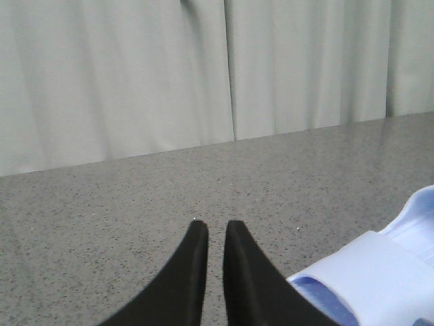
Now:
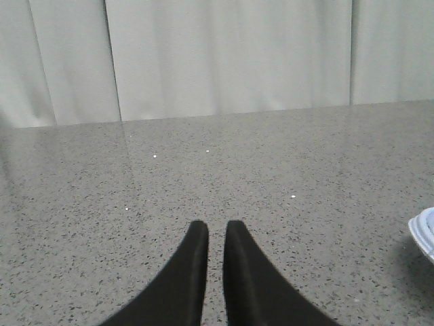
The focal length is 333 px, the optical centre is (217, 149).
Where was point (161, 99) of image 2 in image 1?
[40, 150]
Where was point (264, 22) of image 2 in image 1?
[146, 68]
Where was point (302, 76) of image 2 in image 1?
[189, 117]
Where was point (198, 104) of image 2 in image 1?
[84, 152]
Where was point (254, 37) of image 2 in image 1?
[138, 82]
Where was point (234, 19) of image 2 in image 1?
[115, 64]
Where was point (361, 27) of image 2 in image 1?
[237, 71]
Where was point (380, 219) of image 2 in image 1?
hidden
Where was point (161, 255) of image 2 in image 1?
out of view
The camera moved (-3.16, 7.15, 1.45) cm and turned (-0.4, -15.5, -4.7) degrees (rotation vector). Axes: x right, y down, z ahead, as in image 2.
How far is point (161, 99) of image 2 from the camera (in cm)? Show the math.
Match in image 1: (40, 150)
Lens distortion: small
With the camera's turn undone = (40, 150) rotated by (0.4, 15.5, 4.7) degrees = (144, 138)
Parallax in y = 138 − 99 = 39 px
Pixels from centre = 138 − 149 = -11 px
Depth = (focal length × move down − pixels from centre × move ahead) ÷ parallax = (333 × 7.15 − (-11) × 1.45) ÷ 39 = (2380.95 − (-15.95)) ÷ 39 = 2396.9 ÷ 39 = 61.5 cm
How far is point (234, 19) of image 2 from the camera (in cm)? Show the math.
Match in image 1: (115, 64)
Lens distortion: small
With the camera's turn undone = (115, 64) rotated by (0.4, 15.5, 4.7) degrees = (215, 61)
Parallax in y = 61 − 19 = 42 px
Pixels from centre = 61 − 149 = -88 px
Depth = (focal length × move down − pixels from centre × move ahead) ÷ parallax = (333 × 7.15 − (-88) × 1.45) ÷ 42 = (2380.95 − (-127.6)) ÷ 42 = 2508.55 ÷ 42 = 59.7 cm
